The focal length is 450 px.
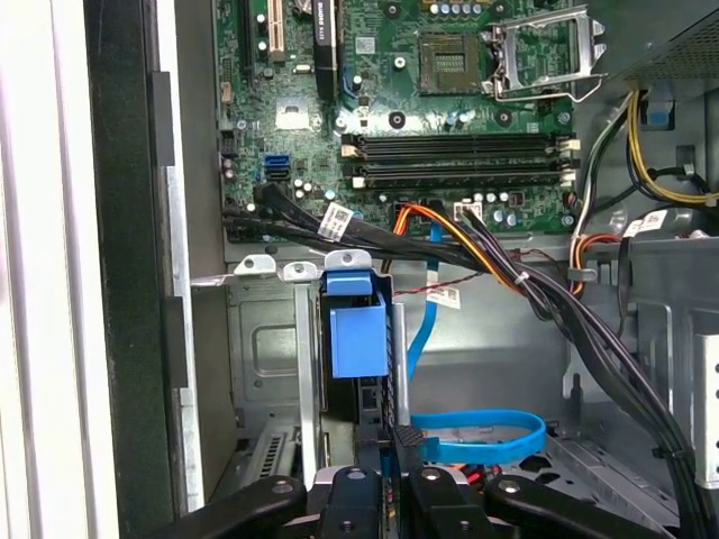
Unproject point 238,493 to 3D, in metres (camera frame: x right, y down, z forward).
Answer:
(-0.028, 0.052, 0.105)

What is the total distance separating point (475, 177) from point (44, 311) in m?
0.318

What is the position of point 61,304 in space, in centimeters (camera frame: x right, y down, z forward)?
(-21.3, 2.2, 31.8)

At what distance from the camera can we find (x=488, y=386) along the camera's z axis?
33.5 cm

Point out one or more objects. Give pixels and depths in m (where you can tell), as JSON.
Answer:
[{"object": "disk", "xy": [357, 344], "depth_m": 0.169}, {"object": "blue cable", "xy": [478, 453]}]

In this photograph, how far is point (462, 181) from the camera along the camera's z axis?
0.981ft

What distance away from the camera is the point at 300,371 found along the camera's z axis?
171 mm

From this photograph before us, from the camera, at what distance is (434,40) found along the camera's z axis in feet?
1.010

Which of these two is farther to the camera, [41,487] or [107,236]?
[41,487]

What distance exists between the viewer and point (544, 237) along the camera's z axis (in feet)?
1.052

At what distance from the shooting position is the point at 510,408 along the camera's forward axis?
336 millimetres

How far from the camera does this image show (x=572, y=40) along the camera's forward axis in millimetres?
305

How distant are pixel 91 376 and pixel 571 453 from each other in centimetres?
33.7

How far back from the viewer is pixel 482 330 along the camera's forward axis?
33.5cm

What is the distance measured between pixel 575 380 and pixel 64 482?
36.4 centimetres

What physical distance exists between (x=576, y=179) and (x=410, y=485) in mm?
284

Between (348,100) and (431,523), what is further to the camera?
(348,100)

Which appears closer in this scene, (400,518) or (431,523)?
(431,523)
